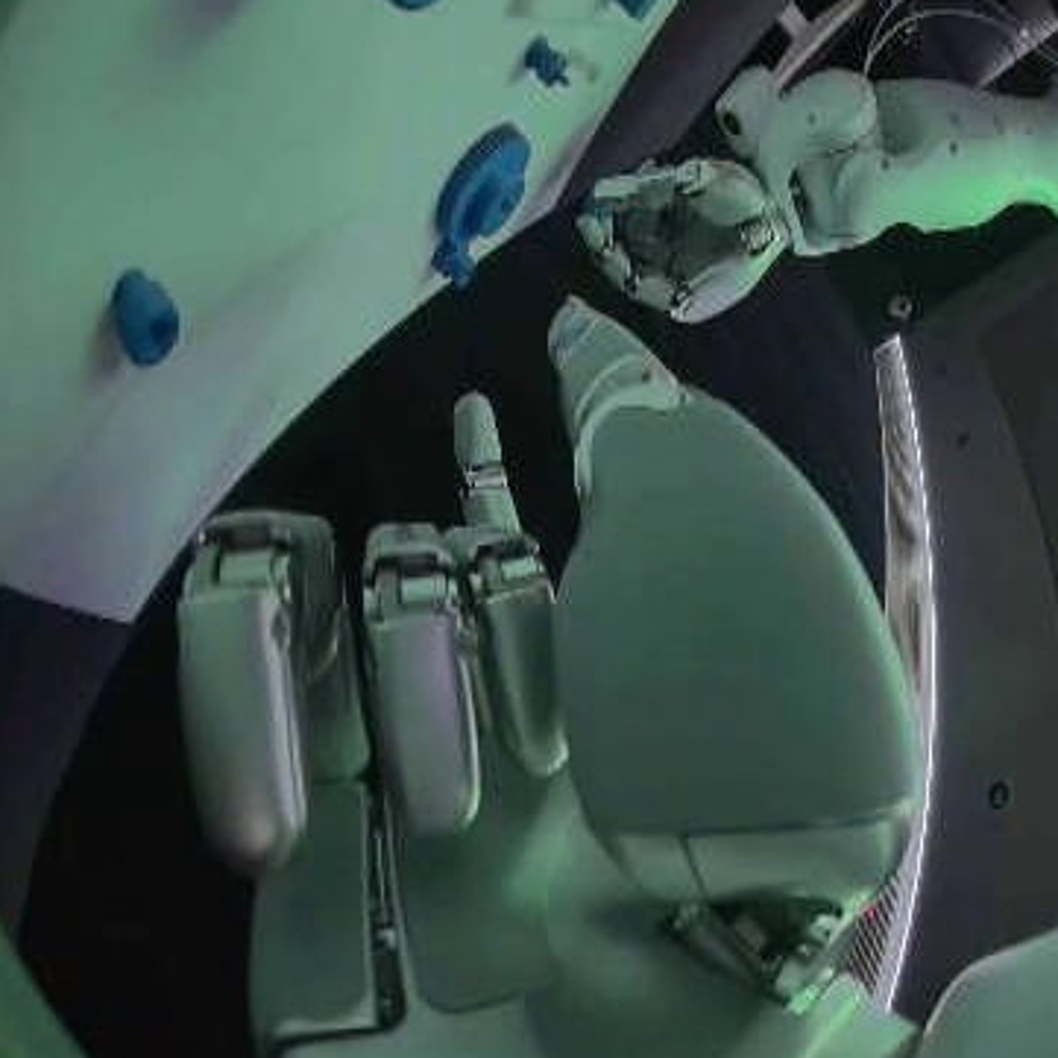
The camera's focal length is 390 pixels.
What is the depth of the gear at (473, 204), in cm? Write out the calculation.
Actual size ≈ 7.8 cm
Edge pixels: (433, 265), (520, 136)
Size in pixels = √((520 - 433)² + (265 - 136)²) = 156 px
Depth = focal length · actual size / size in pixels = 390 · 7.8 / 156 = 19.5 cm
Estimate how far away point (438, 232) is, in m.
0.20
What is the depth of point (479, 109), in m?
0.14
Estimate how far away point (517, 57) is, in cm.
13.2
